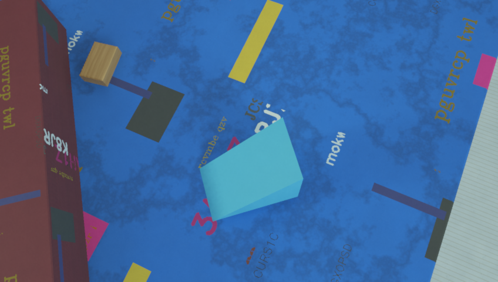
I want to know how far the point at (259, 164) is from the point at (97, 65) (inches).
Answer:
6.9 in
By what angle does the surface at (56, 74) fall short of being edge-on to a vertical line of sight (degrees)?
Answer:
0 degrees
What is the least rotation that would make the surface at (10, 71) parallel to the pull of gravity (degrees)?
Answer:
90 degrees
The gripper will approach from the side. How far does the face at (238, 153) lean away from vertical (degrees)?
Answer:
48 degrees
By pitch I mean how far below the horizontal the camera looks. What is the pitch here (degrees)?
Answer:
71 degrees
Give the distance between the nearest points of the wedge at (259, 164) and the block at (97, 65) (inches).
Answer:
4.5 in
